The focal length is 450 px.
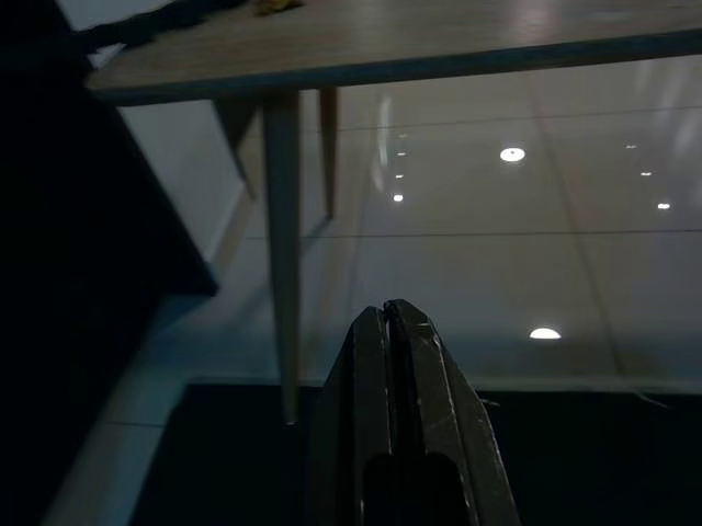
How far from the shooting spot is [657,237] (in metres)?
1.06

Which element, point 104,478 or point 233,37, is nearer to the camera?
point 233,37

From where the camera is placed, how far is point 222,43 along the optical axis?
417 mm

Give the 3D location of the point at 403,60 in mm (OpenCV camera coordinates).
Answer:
(37, -152, 339)

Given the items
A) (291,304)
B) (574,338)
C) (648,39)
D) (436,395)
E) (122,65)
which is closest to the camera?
(436,395)

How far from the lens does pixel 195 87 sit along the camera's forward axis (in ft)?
1.23

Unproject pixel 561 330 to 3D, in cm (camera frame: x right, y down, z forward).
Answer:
(43.2, 14.3, 93.8)

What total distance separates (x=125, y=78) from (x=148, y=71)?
0.80 inches

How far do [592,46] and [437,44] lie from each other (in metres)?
0.11

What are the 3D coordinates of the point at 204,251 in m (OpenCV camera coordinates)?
(-0.365, -0.025, 1.099)

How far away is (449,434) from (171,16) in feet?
1.70

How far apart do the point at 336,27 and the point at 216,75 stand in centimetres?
11.5

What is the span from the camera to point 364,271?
3.683ft

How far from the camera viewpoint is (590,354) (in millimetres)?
895

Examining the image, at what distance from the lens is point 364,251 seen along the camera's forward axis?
1.17m

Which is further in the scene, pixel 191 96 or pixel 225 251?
pixel 225 251

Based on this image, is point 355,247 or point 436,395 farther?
point 355,247

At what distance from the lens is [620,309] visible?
94.9 centimetres

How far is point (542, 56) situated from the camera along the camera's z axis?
0.33m

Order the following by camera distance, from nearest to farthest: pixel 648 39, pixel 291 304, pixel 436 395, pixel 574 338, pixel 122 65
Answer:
pixel 436 395 → pixel 648 39 → pixel 122 65 → pixel 291 304 → pixel 574 338

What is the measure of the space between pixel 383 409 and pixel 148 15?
20.33 inches

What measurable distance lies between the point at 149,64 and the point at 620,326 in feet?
3.12

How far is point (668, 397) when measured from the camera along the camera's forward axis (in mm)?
817
